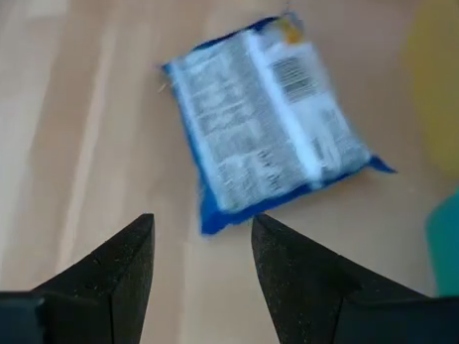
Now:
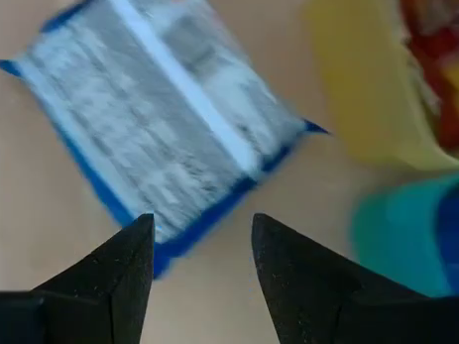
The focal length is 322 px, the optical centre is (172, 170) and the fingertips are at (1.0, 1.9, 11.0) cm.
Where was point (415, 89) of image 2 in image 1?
out of view
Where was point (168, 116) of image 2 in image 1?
[260, 119]
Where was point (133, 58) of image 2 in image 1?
[247, 77]
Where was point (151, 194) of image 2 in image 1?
[228, 171]
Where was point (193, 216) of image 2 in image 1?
[255, 198]
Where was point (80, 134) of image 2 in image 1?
[194, 118]
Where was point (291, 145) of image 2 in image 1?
[352, 173]
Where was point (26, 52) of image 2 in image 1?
[177, 59]
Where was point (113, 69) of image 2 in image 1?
[230, 81]
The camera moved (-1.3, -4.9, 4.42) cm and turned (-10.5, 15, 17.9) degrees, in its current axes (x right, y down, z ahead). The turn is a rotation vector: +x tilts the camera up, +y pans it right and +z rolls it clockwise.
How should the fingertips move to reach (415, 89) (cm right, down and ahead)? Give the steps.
Same point in image 1: out of view, so can't triangulate
Depth ≈ 16.5 cm
Right of the camera ≈ 12.7 cm
Down from the camera ≈ -4.2 cm
Offset = (right, down, depth) − fingertips = (12.7, -4.2, 16.5) − (1.0, 1.9, 11.0) = (11.7, -6.1, 5.5) cm
Between the fingers? no
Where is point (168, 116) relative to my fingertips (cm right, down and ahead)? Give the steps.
Same point in image 1: (260, 119)
Lens distortion: small
Corrected for the turn = (260, 119) rotated by (10.5, -15, -17.9) degrees = (147, 47)
Shift in y = 47 − 116 = -69 px
Pixels from centre = 47 − 170 = -123 px
Depth = (focal length × move down − pixels from centre × move ahead) / shift = (322 × (-4.9) − (-123) × 4.42) / (-69) = (-1577.8 − (-543.66)) / (-69) = -1034.14 / (-69) = 15.0 cm
Right of the camera = (x − centre x) × depth / focal length = (168 − 172) × 15.0 / 322 = -0.2 cm
Down from the camera = (y − centre y) × depth / focal length = (116 − 170) × 15.0 / 322 = -2.5 cm
Offset = (right, down, depth) − fingertips = (-0.2, -2.5, 15.0) − (1.0, 1.9, 11.0) = (-1.2, -4.4, 4.0) cm
Between the fingers? no
